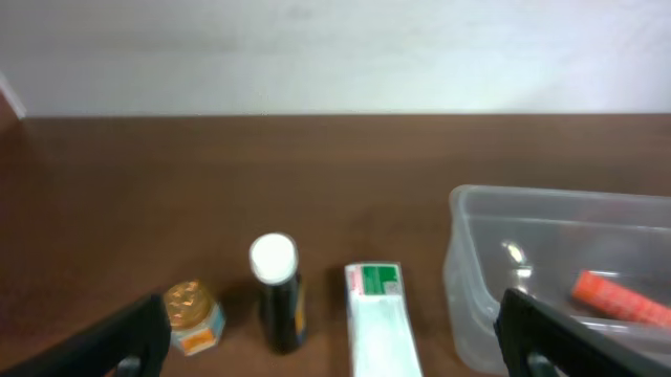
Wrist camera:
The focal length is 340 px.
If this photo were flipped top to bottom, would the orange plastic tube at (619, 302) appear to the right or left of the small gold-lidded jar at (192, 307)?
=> Right.
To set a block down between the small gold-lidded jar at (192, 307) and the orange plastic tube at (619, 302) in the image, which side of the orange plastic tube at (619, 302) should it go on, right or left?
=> Left.
